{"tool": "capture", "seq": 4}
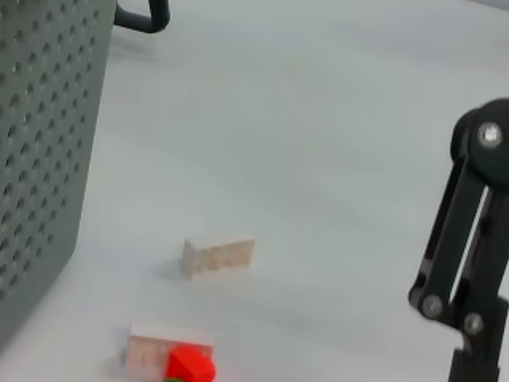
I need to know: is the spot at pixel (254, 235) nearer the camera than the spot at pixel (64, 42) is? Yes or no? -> no
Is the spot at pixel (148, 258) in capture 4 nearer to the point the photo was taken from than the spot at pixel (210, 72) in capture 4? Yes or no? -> yes
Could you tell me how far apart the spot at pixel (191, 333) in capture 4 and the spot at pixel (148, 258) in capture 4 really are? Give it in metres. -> Roughly 0.070 meters.
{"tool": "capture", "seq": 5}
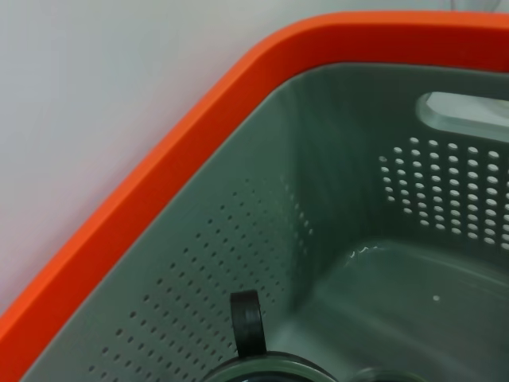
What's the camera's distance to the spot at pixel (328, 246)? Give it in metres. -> Maybe 0.347 meters.
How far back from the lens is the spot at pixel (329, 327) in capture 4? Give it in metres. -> I'd estimate 0.407 meters.
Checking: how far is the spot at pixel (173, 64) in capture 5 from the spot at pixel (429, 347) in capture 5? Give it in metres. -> Straight line: 0.231 meters.
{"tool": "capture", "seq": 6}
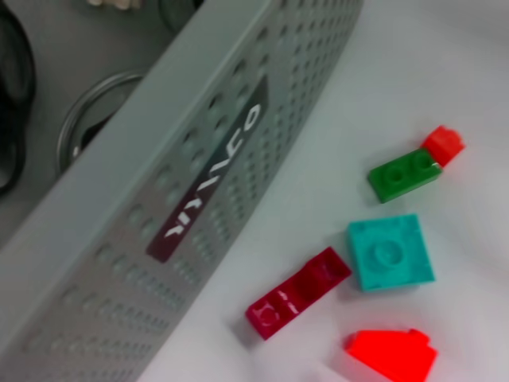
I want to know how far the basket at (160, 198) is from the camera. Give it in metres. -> The camera is 0.107 meters from the basket at (160, 198).
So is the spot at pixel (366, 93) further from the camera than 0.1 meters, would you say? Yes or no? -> yes
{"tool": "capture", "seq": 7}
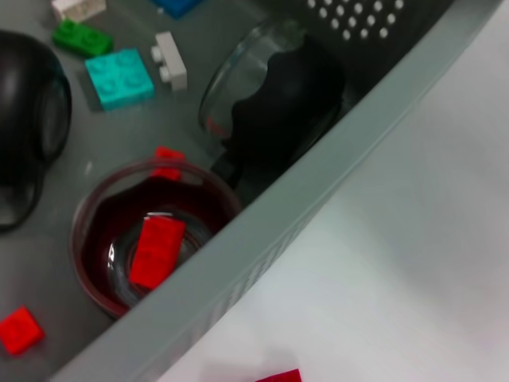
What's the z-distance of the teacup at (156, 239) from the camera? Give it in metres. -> I'd say 0.235 meters.
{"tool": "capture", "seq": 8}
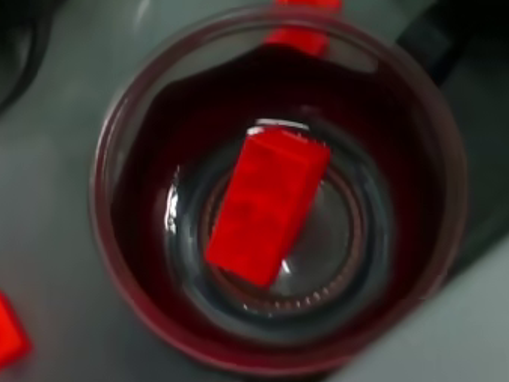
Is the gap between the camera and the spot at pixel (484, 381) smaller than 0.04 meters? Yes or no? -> no
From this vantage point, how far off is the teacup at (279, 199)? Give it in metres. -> 0.210 meters from the camera.
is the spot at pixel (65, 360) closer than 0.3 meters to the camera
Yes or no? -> yes
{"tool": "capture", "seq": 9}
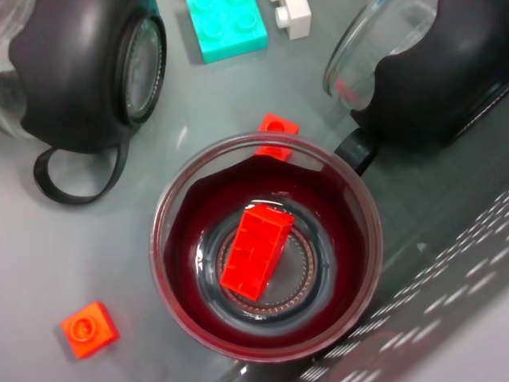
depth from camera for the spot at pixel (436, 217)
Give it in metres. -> It's 0.207 meters away.
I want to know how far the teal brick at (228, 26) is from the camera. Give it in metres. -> I'd estimate 0.227 meters.
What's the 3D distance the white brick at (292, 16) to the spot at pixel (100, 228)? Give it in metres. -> roughly 0.126 meters
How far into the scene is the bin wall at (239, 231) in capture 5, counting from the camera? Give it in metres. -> Depth: 0.275 meters.
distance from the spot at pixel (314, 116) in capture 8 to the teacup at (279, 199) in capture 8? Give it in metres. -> Around 0.024 meters.
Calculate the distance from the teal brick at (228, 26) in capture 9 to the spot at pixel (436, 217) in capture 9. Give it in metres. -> They're about 0.125 meters apart.
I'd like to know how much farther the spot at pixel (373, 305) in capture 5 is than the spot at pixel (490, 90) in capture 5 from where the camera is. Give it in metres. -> Approximately 0.123 meters.
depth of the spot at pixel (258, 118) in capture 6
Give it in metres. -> Close to 0.145 meters.
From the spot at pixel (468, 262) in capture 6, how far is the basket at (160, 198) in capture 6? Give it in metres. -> The distance is about 0.172 meters.
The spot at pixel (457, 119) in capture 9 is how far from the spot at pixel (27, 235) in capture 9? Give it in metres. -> It's about 0.175 meters.
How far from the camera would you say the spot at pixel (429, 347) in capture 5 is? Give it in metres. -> Roughly 0.309 meters.
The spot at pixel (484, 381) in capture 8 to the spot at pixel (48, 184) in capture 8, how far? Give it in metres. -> About 0.178 meters, straight-line.
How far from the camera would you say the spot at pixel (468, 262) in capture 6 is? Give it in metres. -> Somewhere near 0.226 meters.
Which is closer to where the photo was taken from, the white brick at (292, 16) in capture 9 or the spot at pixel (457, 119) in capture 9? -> The spot at pixel (457, 119) in capture 9, it seems.
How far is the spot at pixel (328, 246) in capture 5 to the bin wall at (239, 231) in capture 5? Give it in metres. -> I get 0.097 meters.
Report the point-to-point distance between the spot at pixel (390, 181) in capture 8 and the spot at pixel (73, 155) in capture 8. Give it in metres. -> Just about 0.080 meters.
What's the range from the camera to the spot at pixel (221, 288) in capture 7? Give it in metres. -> 0.097 meters.
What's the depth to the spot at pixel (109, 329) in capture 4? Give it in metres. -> Roughly 0.374 meters.
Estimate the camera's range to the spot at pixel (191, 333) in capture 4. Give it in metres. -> Somewhere near 0.360 meters.
